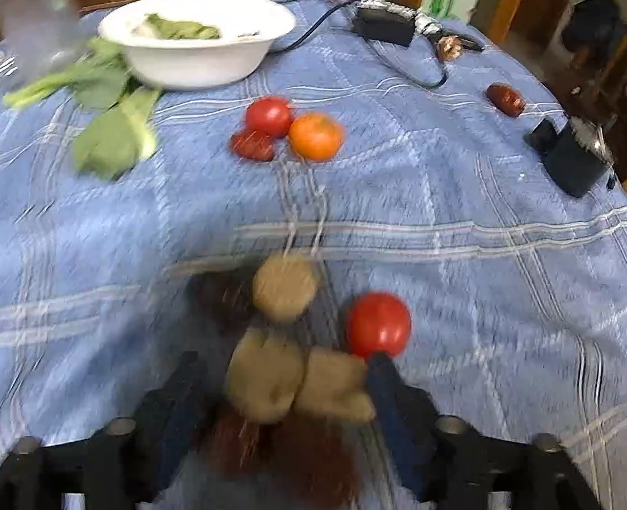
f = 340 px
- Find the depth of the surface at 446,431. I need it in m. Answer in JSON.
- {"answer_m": 0.071}
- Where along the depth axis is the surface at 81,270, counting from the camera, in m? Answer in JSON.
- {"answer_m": 0.149}
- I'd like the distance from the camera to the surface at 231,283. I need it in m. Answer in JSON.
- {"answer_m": 0.143}
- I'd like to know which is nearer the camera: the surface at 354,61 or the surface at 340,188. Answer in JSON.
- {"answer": "surface at 340,188"}
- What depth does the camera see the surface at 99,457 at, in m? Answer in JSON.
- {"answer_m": 0.057}
